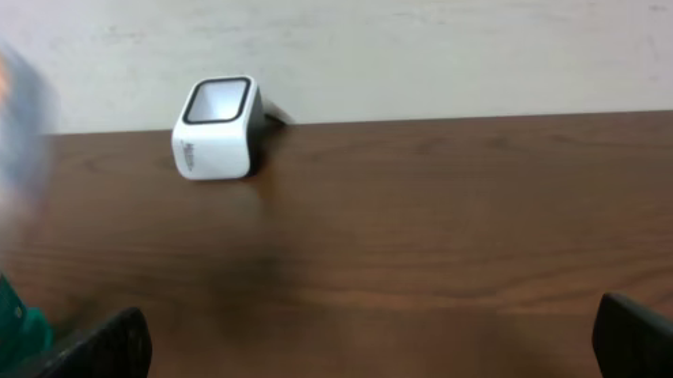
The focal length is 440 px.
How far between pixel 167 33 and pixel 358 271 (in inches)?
17.12

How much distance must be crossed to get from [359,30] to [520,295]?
37.8cm

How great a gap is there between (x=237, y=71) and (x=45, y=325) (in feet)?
1.26

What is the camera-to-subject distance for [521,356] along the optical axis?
26.6 cm

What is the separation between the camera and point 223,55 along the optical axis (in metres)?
0.59

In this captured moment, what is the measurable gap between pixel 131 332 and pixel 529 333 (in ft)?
0.85

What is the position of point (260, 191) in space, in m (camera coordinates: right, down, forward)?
(-0.081, 0.002, 0.481)

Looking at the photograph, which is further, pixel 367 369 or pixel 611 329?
pixel 367 369

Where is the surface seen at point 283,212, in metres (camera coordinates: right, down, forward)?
(-0.051, 0.023, 0.438)

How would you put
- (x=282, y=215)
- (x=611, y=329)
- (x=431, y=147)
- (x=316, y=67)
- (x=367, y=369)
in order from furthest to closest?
(x=316, y=67) → (x=431, y=147) → (x=282, y=215) → (x=367, y=369) → (x=611, y=329)

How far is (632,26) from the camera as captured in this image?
19.18 inches

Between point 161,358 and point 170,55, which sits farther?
point 170,55

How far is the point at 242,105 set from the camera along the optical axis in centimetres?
50.9

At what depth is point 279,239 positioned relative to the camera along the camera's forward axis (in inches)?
15.84

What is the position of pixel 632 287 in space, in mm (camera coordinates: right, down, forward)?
(209, 69, 297)

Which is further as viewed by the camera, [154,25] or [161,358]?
[154,25]

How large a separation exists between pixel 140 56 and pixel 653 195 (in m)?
0.63

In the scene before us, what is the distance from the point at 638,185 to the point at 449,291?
0.23 meters

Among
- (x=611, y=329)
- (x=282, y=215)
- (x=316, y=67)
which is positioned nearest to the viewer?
(x=611, y=329)

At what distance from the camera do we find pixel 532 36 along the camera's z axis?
1.681 feet

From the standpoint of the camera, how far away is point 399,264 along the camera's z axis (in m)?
0.35

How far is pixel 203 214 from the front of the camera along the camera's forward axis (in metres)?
0.46

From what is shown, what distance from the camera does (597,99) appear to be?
0.54 meters
